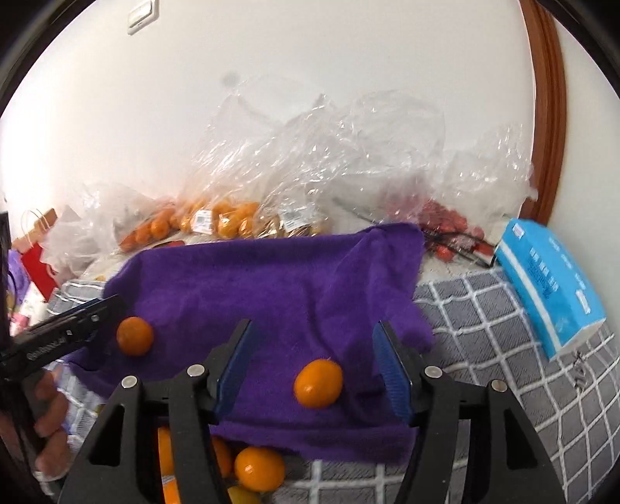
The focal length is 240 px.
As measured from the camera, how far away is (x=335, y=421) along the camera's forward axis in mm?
138

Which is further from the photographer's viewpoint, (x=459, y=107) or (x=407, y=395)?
(x=459, y=107)

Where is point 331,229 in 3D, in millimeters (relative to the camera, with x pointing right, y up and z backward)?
(22, 46, -308)

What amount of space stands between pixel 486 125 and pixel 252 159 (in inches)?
16.57

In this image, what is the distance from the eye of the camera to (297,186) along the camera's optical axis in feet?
0.990

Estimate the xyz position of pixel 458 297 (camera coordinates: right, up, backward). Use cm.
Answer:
(14.9, -3.5, -21.4)

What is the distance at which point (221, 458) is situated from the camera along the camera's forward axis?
10.5 cm

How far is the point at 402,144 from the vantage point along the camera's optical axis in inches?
8.06

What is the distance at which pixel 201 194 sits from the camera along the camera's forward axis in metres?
0.358

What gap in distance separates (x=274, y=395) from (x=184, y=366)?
3.60 inches

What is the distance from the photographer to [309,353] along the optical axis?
0.613 feet

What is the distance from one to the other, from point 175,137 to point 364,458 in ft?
1.760

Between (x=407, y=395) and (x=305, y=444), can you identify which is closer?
(x=407, y=395)

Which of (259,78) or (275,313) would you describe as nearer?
(275,313)

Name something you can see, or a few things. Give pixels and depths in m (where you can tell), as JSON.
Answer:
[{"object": "red paper bag", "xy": [36, 256]}, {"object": "blue tissue pack", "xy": [550, 286]}, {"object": "towel", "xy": [271, 286], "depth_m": 0.256}, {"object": "mandarin", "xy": [135, 336], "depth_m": 0.175}]

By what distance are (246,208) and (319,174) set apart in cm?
13.5

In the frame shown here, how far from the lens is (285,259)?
27.3 centimetres

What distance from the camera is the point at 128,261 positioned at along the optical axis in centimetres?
27.0
